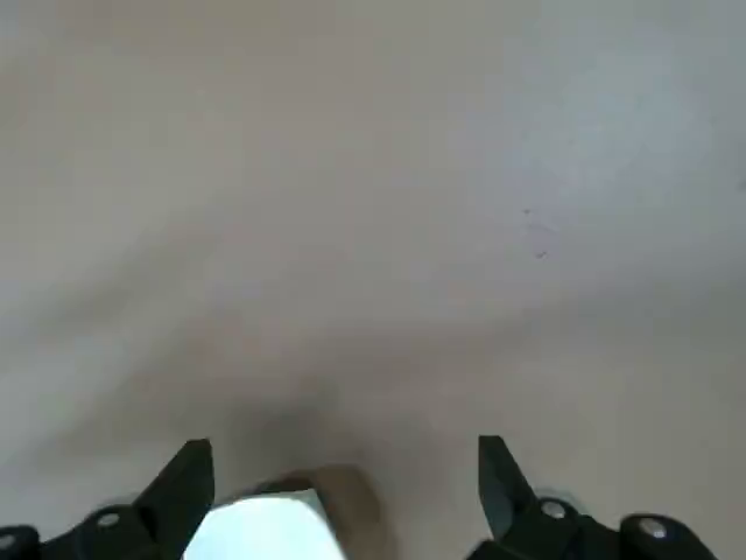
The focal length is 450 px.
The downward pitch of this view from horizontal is 77 deg.
